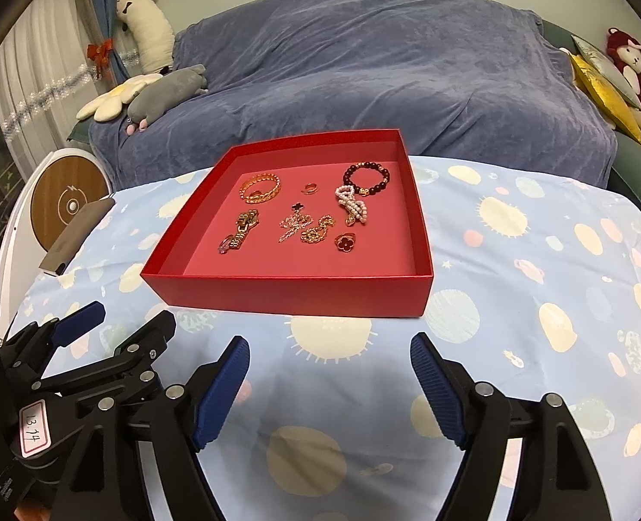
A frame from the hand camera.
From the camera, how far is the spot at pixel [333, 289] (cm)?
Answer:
17
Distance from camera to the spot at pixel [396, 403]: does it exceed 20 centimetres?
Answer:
nope
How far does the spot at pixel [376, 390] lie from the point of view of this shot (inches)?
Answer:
6
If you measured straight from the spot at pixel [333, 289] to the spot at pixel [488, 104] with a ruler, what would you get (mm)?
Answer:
796
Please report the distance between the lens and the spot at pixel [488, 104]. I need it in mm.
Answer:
571
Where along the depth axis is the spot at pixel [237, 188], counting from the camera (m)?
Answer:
0.36
